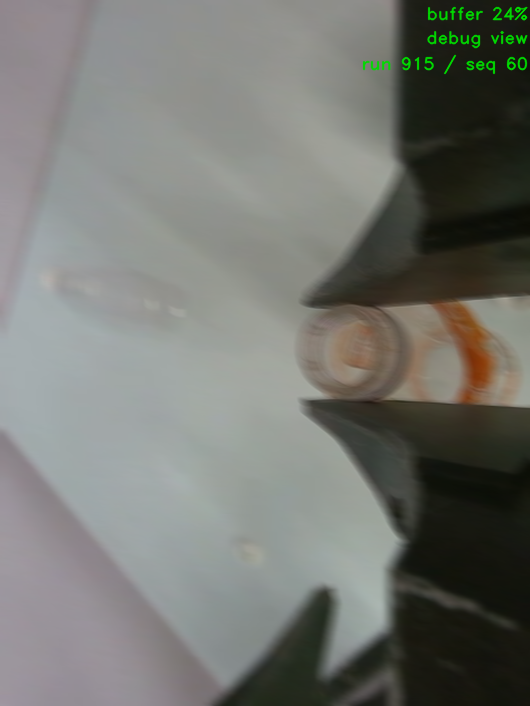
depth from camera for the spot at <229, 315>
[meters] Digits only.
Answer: 0.500
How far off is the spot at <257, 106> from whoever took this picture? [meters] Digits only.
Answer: 0.433
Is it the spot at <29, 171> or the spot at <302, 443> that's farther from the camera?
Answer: spot at <29, 171>
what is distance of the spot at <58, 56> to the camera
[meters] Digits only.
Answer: 0.524
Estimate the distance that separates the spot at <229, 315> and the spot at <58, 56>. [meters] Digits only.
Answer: 0.384
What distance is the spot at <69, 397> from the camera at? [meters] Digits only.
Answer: 0.674
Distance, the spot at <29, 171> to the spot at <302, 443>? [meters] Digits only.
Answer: 0.515
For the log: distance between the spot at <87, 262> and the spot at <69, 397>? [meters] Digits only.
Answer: 0.216
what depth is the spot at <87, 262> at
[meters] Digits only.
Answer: 0.595
